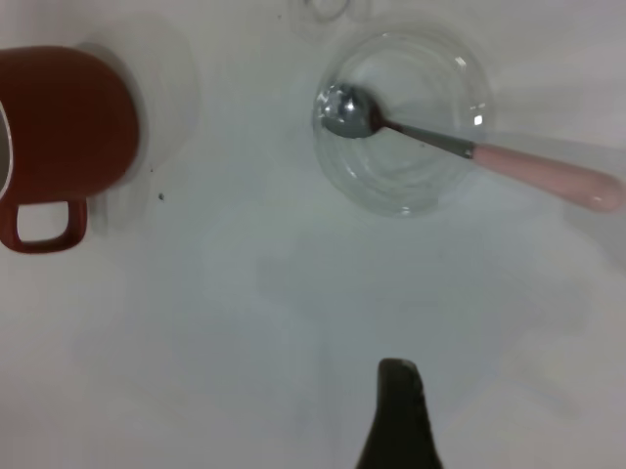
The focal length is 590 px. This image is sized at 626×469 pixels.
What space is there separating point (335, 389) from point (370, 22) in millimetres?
202

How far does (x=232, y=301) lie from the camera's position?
0.372 m

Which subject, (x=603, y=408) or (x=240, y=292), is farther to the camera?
(x=240, y=292)

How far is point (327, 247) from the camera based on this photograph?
327 millimetres

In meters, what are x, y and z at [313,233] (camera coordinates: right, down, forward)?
(0.003, -0.004, 0.329)

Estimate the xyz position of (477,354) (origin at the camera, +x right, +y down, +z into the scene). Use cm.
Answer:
(8.5, 5.7, 29.8)

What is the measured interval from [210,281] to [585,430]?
0.223 metres

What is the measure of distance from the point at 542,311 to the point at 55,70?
0.281 meters

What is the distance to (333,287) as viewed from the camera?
1.088 ft

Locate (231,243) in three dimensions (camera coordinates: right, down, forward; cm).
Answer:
(-4.6, 0.2, 36.1)

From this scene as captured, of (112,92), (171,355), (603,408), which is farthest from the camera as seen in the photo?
(171,355)

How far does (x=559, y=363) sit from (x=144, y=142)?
0.268 metres

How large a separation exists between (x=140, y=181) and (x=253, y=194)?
3.47 inches

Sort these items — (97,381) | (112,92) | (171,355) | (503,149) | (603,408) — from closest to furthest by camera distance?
1. (503,149)
2. (603,408)
3. (112,92)
4. (171,355)
5. (97,381)

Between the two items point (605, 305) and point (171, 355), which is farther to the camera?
point (171, 355)

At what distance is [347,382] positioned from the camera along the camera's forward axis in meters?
0.342

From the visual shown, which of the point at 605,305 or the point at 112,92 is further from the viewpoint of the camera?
the point at 112,92

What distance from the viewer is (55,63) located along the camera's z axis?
33.2cm

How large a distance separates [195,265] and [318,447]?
5.37 inches

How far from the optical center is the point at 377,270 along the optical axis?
315mm

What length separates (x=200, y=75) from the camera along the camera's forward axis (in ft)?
1.122

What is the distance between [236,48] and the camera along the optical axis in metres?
0.326

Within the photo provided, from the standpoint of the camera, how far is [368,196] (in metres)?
0.308
